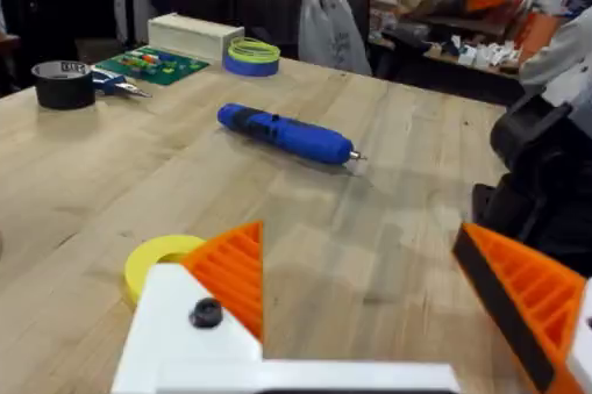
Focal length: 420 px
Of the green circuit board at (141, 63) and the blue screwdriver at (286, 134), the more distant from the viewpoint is the green circuit board.
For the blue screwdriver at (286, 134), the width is 0.05 m.
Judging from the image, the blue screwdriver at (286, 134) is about 0.23 m long.
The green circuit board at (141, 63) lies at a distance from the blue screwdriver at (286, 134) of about 0.41 m.
